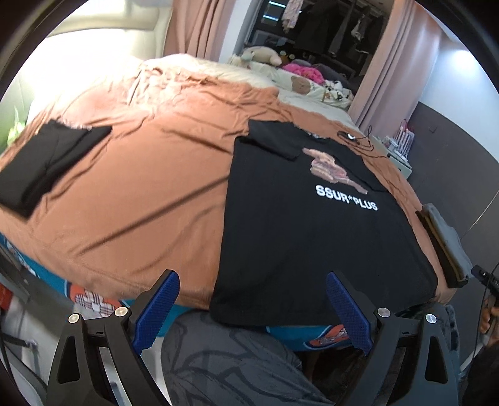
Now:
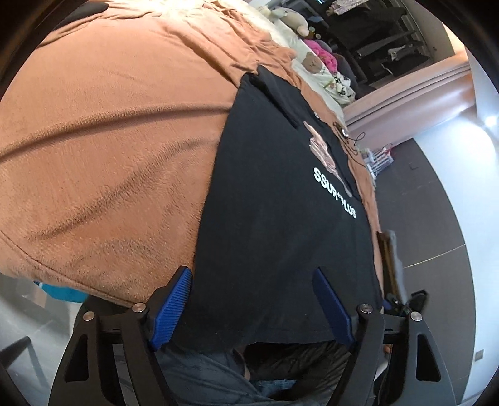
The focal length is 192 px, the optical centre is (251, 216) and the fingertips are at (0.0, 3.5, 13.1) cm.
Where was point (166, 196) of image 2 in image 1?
[194, 249]
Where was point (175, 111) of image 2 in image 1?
[190, 195]
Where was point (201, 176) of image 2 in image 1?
[216, 233]
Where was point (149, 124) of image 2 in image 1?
[176, 210]
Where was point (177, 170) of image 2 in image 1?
[199, 233]
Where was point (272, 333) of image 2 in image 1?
[293, 315]
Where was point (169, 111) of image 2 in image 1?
[187, 197]
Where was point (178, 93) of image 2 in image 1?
[190, 181]
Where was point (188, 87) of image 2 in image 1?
[195, 174]
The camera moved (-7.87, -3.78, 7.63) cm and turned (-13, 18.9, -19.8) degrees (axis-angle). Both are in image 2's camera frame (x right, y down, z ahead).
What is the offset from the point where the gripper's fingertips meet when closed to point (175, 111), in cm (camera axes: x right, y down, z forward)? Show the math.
In image 1: (190, 195)
Lens distortion: too large to triangulate
Depth by eye ≈ 15.1 cm
Right of the camera ≈ -7.1 cm
Down from the camera ≈ -10.0 cm
From the fingertips = (right, down, depth) - fingertips = (-7.1, -10.0, 15.1) - (0.0, 3.5, 13.1) = (-7.1, -13.5, 2.0) cm
If I closed now, would that point be between the fingertips? no
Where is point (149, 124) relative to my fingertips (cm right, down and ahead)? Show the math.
In image 1: (176, 210)
Lens distortion: too large to triangulate
Depth by eye ≈ 12.7 cm
Right of the camera ≈ -8.2 cm
Down from the camera ≈ -7.5 cm
From the fingertips = (right, down, depth) - fingertips = (-8.2, -7.5, 12.7) - (0.0, 3.5, 13.1) = (-8.2, -11.0, -0.4) cm
If I closed now, would that point be between the fingertips? no
